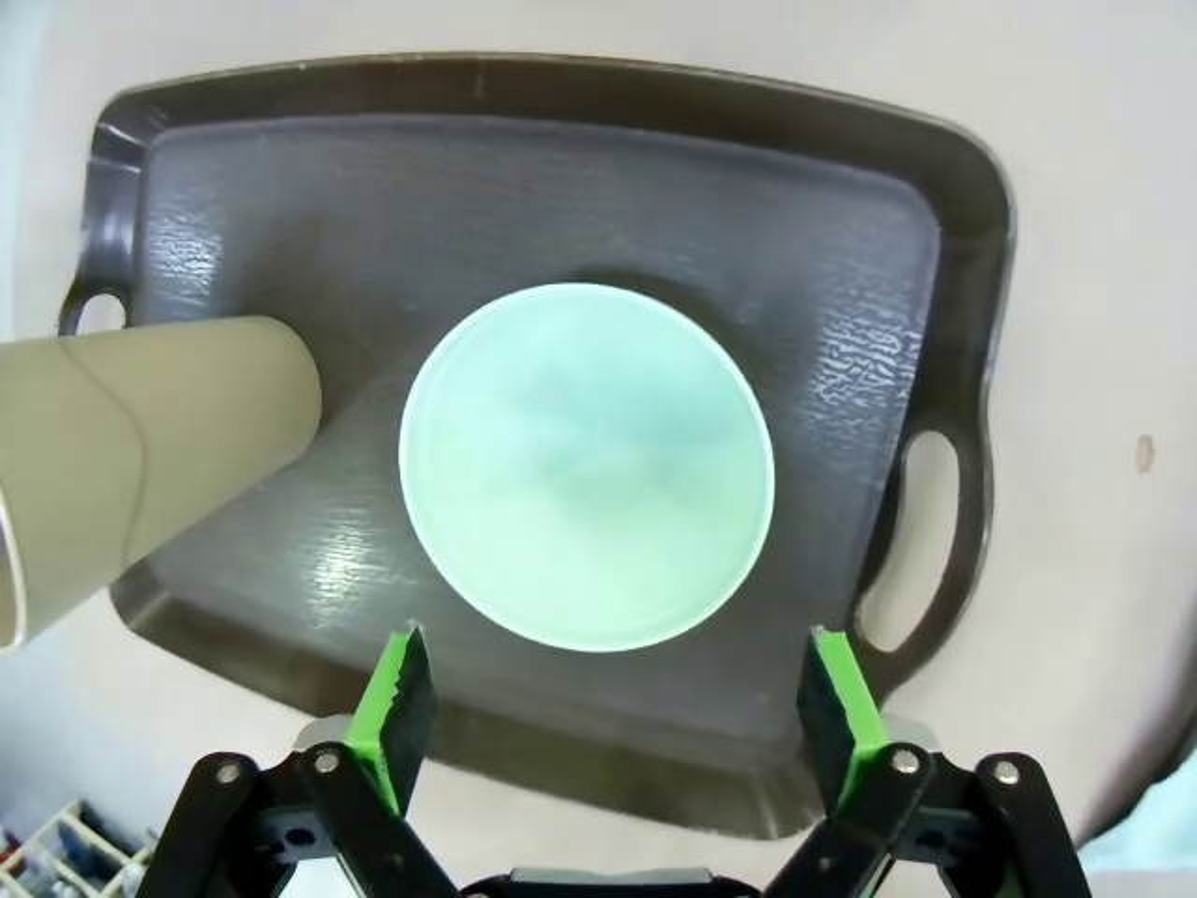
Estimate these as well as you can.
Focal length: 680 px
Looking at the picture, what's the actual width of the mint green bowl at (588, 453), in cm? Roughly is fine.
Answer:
About 11 cm.
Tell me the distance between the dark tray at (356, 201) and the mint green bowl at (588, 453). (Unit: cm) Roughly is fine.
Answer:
Close to 14 cm.
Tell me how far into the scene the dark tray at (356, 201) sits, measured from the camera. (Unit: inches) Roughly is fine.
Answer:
About 10 in from the camera.
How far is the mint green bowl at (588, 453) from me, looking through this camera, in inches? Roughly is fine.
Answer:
9 in from the camera.
